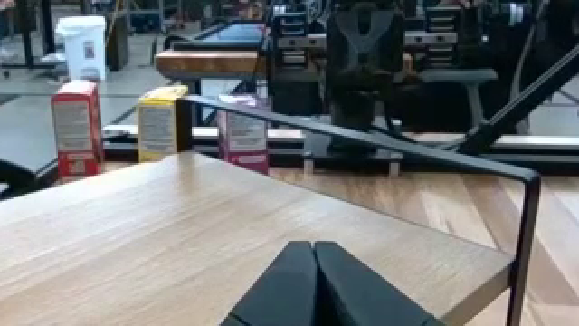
Of pixel (93, 299) and pixel (49, 252), which sits deeper in the scene?
Answer:
pixel (49, 252)
Which is the more distant of pixel (284, 158) and pixel (366, 239)?
Answer:
pixel (284, 158)
Please report the distance between the lens and pixel (55, 290). Give it in mm. Just the number.
Answer:
198
Which one's further back, pixel (127, 310) or pixel (406, 183)?
Answer:
pixel (406, 183)
Taking depth into account, what's the distance between pixel (93, 299) and pixel (127, 310) (mm)? Just the number.
Answer:
15
How far would I have to move to get from pixel (49, 252) to pixel (55, 290) in a straight line (mm)? Just the number.
Answer:
31
Based on this photo, what's the distance between pixel (406, 183) and pixel (366, 239) (mm)? Just the number.
Answer:
501
